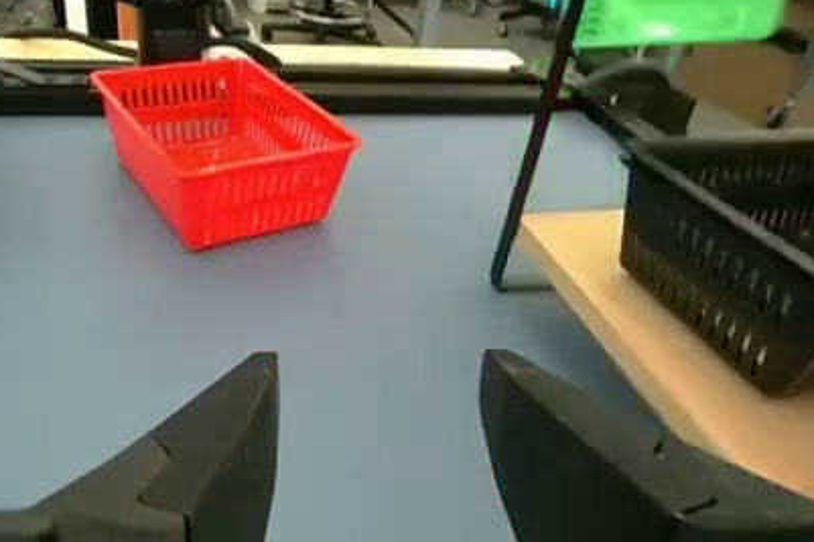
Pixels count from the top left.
I'm about to grab the red basket near (x=256, y=165). How wide is it?
0.130 metres
